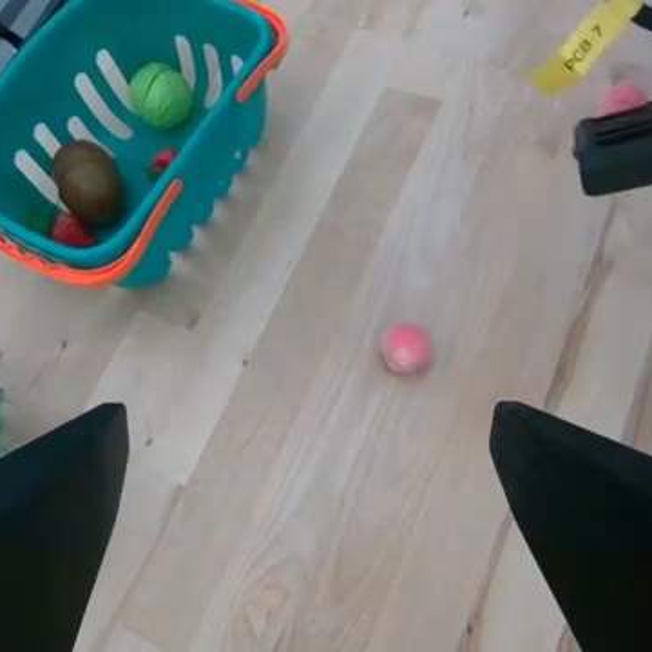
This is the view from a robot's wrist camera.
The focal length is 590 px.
Query: After turning the image a quarter turn counterclockwise, would the green ball seen at (158, 87) sit below or above the pink-red ball seen at (408, 350)?
Result: below
Query: As the camera sees it, on which side, left or right, is the pink-red ball seen at (408, 350) free to be touched without a sideways swipe also catching the green ball seen at (158, 87)?
Result: right
Query: If a horizontal line swept up the image from its bottom edge, which would it touch first, the green ball seen at (158, 87) or the pink-red ball seen at (408, 350)?
Result: the pink-red ball
Query: If this image were displayed mirrored, would the teal-blue orange-rimmed plastic tub seen at (58, 98) show up on the left or right half?
Result: right
